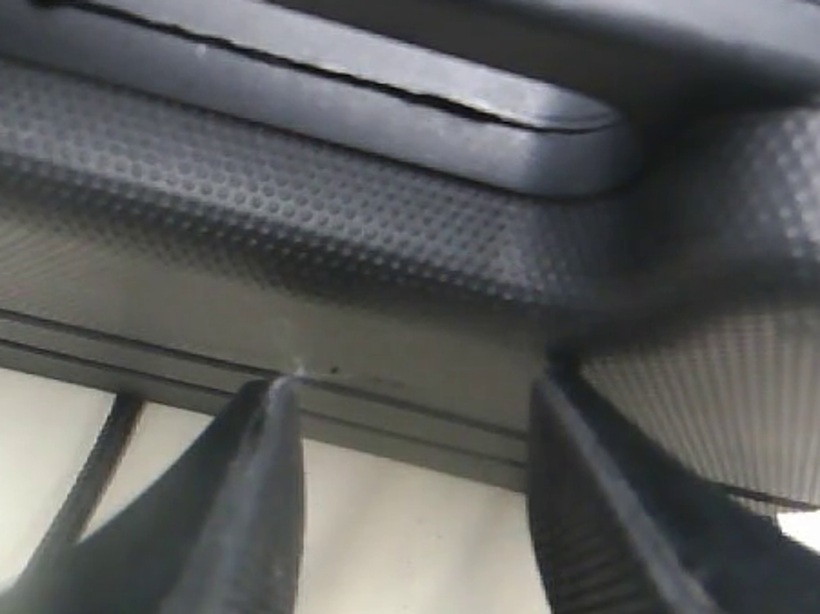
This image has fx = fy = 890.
- L/R offset from the jaws to the black case at pixel (379, 211) (centimeters; positive means right): -0.5
- sensor-to-black case at pixel (379, 211) distance (centimeters): 10.4
